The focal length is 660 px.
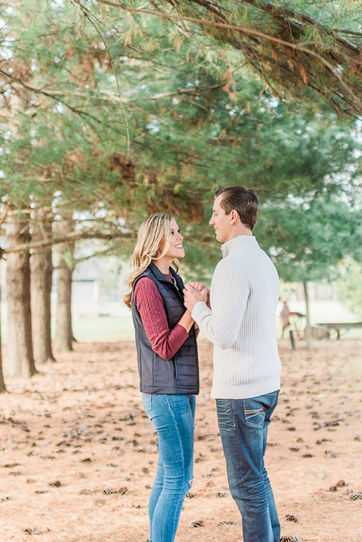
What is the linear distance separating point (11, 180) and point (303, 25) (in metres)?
3.41

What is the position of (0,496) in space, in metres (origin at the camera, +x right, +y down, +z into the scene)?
(-1.35, 1.69, 4.98)

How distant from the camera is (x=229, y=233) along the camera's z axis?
9.87 feet

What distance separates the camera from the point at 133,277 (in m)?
3.18

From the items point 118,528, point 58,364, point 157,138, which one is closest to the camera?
point 118,528

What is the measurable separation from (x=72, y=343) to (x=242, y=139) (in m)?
11.1

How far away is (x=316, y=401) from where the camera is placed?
9.72 metres

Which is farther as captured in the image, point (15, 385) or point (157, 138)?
point (15, 385)

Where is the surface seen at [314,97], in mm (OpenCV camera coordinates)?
(1036, -1351, 5126)

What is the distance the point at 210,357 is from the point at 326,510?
1280 cm

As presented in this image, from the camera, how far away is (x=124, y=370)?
1421 cm

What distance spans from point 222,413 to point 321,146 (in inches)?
326

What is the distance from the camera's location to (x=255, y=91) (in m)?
8.81

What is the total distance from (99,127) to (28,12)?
1.25 m

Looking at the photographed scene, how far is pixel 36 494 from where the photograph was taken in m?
5.01

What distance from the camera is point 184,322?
2989 mm

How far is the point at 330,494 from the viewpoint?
15.8 feet

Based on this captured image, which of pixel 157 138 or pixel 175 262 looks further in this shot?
pixel 157 138

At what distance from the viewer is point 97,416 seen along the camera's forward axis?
339 inches

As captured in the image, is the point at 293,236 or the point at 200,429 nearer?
the point at 200,429

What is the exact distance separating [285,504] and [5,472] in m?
2.49

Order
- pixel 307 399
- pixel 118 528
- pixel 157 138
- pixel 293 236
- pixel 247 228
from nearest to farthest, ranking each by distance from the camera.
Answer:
pixel 247 228
pixel 118 528
pixel 157 138
pixel 307 399
pixel 293 236

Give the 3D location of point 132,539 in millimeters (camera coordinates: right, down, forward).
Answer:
(-288, 1612, 3976)
